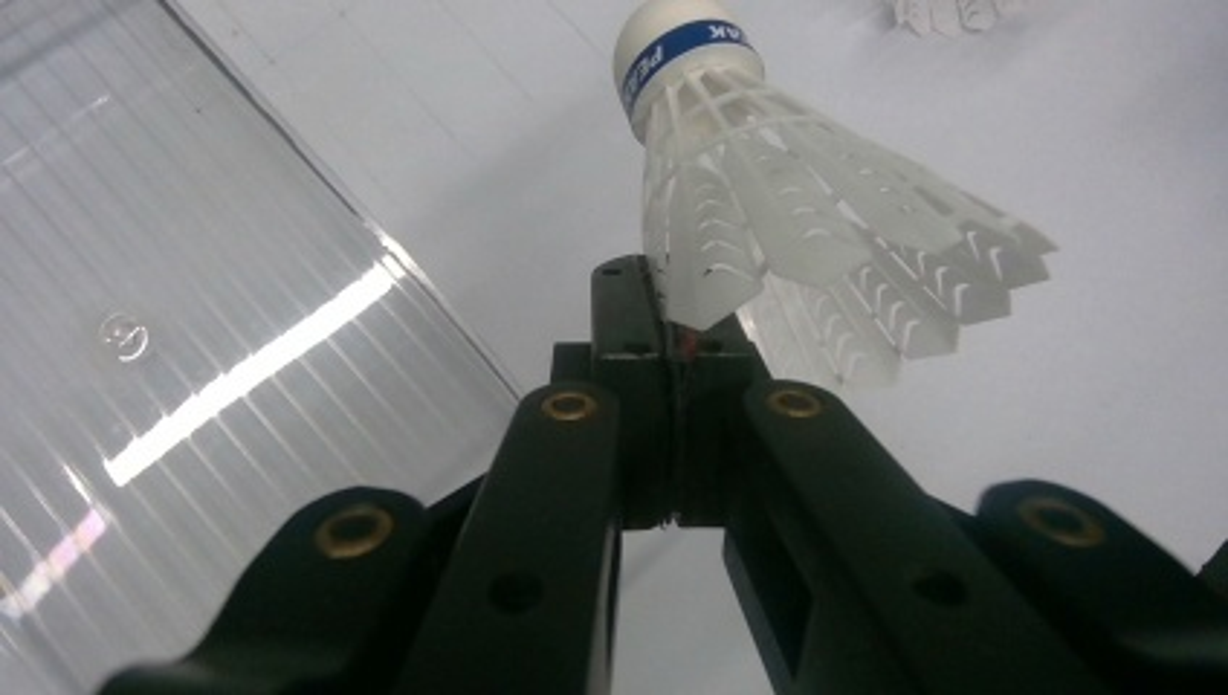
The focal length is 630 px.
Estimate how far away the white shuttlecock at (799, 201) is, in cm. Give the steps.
True size ≈ 3.6 cm
Endpoints: (710, 326), (850, 131)
Apparent size = √((850 − 710)² + (326 − 131)²) = 240 px
Depth = focal length × true size ÷ apparent size = 630 × 3.6 ÷ 240 = 9.4 cm
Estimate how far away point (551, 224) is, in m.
0.217
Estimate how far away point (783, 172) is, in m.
0.091
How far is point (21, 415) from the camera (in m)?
0.193
